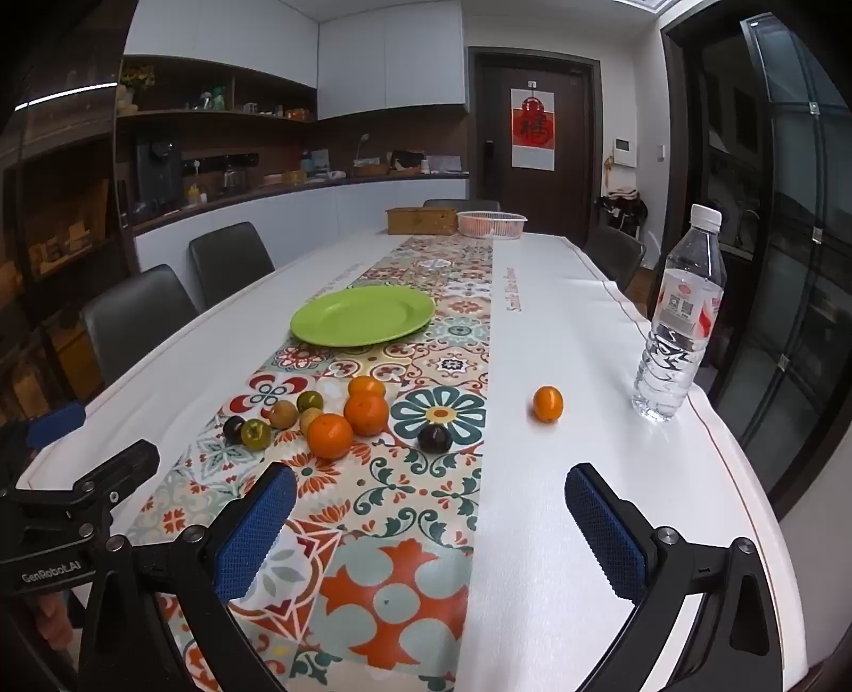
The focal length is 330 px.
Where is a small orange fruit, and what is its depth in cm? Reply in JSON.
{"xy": [548, 404], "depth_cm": 28.7}
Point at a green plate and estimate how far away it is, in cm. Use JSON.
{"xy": [365, 315], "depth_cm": 49.6}
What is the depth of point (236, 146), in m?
1.380
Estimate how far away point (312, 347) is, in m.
0.430
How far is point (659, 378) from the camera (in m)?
0.263
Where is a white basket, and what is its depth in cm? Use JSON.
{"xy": [474, 224], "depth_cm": 106.8}
